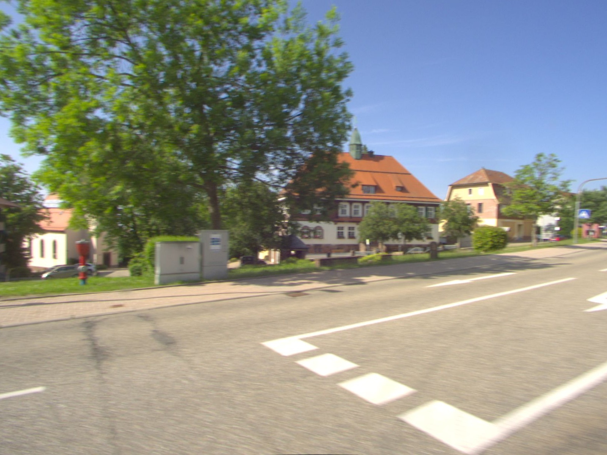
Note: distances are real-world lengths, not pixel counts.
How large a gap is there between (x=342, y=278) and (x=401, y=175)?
6008cm

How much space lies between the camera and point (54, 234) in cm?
7802

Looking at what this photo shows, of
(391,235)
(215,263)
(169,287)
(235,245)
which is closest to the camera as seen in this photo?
(169,287)

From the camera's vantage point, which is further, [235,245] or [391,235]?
[391,235]

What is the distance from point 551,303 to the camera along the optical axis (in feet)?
23.5

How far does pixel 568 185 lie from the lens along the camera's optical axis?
25.5m

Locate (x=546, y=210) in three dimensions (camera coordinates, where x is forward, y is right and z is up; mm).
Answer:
(27018, 17919, 1215)

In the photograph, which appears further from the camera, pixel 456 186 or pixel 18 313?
pixel 456 186

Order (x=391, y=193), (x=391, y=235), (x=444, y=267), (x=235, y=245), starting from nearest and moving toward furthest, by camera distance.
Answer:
(x=444, y=267) < (x=235, y=245) < (x=391, y=235) < (x=391, y=193)

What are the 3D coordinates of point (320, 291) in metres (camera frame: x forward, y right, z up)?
(9.12, 0.43, -1.51)

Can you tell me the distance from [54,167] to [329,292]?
851 cm

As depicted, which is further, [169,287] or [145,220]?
[145,220]

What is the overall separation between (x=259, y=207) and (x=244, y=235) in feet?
98.5

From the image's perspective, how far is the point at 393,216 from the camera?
63.5m

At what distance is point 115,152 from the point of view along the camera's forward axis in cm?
1023

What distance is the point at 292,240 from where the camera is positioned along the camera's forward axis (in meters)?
51.1

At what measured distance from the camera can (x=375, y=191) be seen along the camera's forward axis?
6330cm

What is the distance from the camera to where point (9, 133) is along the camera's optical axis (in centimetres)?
1238

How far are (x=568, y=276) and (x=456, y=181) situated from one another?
67123mm

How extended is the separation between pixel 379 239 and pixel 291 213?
37.8m

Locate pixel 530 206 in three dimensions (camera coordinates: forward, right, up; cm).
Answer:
(2582, 1598, 143)

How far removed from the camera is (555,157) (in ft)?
83.3

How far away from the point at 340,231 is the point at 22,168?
5831cm
